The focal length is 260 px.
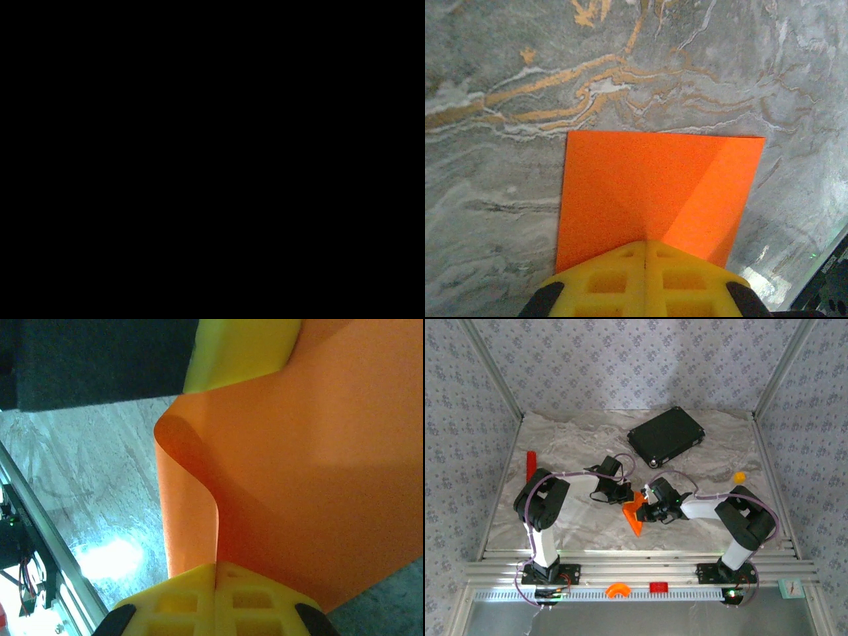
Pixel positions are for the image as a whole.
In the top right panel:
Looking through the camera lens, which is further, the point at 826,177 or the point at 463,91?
the point at 826,177

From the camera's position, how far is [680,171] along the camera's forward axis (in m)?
0.09

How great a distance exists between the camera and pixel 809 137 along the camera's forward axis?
0.16 metres

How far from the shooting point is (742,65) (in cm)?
9.5

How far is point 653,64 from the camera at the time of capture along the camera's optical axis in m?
0.07

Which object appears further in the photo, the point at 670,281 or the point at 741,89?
the point at 741,89

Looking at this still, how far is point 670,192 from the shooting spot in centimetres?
9.0

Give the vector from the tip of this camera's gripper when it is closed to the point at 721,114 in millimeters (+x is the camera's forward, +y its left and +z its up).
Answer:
(3, -29, 51)

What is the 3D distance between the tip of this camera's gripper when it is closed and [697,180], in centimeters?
3.4

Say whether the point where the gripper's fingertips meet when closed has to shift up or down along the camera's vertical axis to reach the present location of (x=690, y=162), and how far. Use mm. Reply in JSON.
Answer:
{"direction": "up", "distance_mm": 34}

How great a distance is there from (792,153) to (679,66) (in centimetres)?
11.4

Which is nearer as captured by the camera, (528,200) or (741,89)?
(528,200)

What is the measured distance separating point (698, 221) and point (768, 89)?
65mm

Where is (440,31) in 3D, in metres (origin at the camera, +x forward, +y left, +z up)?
(0.042, 0.032, 0.021)

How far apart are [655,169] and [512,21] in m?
0.05

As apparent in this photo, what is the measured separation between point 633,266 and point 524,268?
2.8cm

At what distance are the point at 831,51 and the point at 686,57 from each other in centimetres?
11.5

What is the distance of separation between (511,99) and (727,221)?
10.8 centimetres

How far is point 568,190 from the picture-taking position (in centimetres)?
6.6

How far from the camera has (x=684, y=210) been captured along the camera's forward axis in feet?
0.33

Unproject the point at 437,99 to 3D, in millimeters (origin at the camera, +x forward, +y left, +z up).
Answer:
(44, 35, 10)

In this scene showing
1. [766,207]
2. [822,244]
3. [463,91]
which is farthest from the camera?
[822,244]

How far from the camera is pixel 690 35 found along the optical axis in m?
0.07

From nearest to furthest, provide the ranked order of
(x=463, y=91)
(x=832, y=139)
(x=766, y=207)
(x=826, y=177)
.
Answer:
(x=463, y=91) → (x=766, y=207) → (x=832, y=139) → (x=826, y=177)

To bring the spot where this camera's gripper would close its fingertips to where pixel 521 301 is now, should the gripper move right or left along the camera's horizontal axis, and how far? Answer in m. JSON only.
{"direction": "left", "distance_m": 0.033}

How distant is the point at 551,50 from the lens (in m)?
0.05

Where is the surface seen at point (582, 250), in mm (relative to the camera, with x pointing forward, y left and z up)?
(75, 17, -27)
